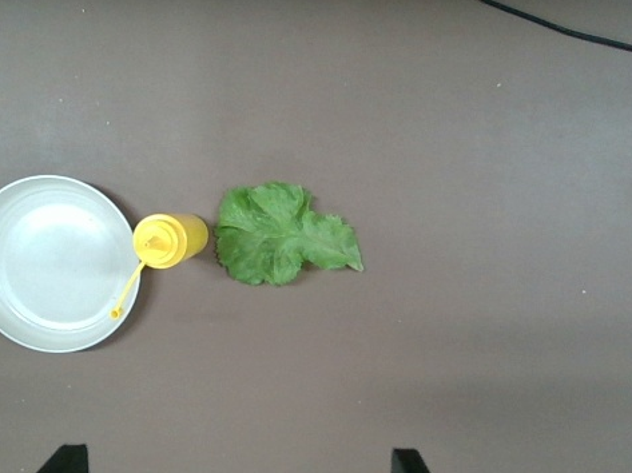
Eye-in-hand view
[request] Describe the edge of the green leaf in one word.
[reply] Jagged
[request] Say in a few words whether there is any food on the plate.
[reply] No, it holds no food.
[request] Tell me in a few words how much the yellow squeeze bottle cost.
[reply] Can't tell from the photo.
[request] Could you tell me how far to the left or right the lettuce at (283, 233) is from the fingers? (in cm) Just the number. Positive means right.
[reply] 2.0
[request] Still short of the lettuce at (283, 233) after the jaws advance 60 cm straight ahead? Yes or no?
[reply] No
